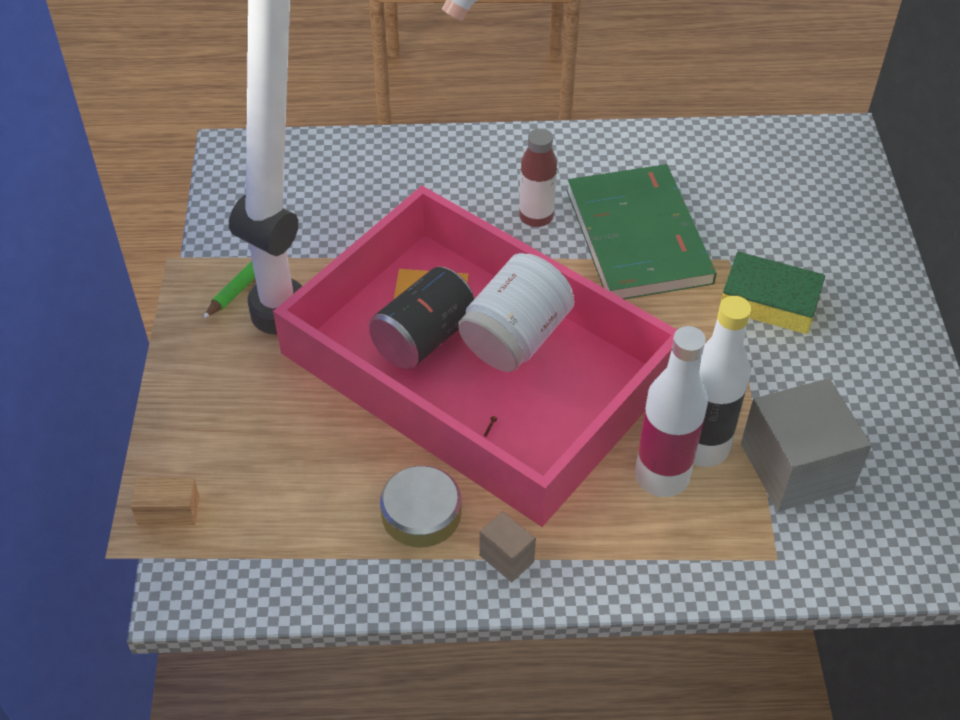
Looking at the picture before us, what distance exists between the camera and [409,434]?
145.2 cm

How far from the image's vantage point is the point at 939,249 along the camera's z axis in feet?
5.166

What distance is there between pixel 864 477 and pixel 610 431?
0.283m

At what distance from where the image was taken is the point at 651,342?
1.489m

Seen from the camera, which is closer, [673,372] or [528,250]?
[673,372]

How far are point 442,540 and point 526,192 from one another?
0.481 metres

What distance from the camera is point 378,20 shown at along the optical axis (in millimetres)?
2555

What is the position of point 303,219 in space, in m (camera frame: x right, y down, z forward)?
(-0.224, -0.179, 1.673)

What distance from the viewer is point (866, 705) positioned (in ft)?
6.243

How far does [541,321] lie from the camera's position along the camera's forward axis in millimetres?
1411

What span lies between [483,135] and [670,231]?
30.7 centimetres

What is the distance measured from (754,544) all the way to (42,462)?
2.711 ft

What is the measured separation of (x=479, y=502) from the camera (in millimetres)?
1407

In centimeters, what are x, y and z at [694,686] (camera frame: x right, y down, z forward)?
(34.4, 52.3, 210.7)

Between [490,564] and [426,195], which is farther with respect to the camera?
[426,195]

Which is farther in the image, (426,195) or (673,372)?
(426,195)

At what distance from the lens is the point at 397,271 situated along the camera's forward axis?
1.612 meters
